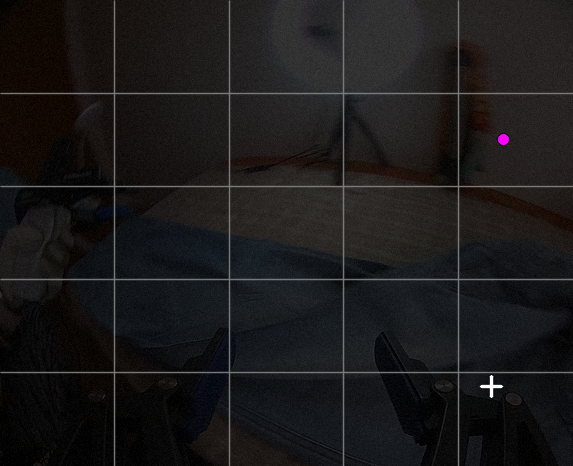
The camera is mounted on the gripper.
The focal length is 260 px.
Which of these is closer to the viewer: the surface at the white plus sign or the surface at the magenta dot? the surface at the white plus sign
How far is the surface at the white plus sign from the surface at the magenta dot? 0.509 m
